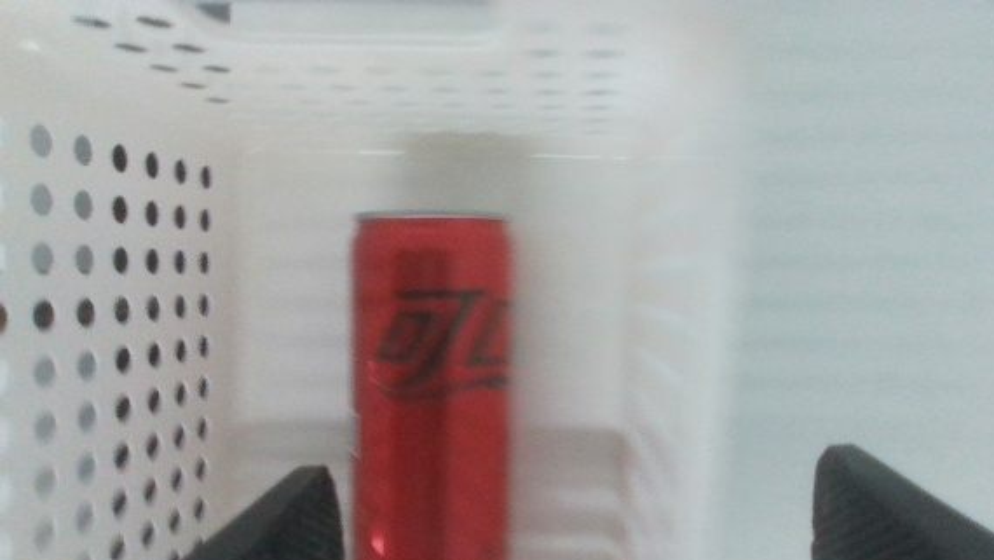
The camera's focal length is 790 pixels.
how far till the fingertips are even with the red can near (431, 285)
13 cm.
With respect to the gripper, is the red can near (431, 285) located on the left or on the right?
Left.
